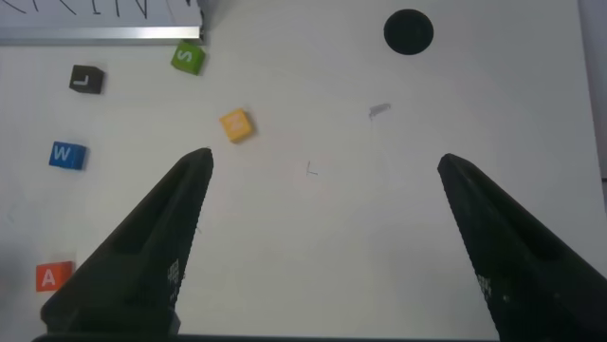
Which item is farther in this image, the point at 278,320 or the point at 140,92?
the point at 140,92

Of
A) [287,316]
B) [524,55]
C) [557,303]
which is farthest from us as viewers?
[524,55]

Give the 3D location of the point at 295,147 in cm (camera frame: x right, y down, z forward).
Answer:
(-0.6, -3.1, 35.9)

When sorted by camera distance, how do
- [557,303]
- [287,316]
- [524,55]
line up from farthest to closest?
[524,55], [287,316], [557,303]

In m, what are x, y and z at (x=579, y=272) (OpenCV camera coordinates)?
(0.063, 0.022, 0.069)

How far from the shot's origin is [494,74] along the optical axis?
1.174ft

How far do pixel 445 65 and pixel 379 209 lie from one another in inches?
7.40

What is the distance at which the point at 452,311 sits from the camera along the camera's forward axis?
1.080 ft

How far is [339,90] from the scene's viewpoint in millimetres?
364

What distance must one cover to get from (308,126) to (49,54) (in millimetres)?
343

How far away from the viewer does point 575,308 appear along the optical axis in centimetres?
6.3

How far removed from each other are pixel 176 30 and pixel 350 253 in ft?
1.076

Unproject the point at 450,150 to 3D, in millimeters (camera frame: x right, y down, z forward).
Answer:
(170, -27, 350)

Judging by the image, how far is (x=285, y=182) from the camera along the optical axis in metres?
0.354

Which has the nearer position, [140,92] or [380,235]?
[380,235]

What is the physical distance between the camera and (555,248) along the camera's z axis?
0.074 metres

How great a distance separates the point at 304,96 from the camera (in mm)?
365

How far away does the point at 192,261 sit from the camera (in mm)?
349

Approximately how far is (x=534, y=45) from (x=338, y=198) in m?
0.295

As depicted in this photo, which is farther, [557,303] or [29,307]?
[29,307]

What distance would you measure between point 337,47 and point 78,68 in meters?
0.313

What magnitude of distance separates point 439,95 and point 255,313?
325mm

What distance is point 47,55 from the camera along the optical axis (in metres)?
0.387
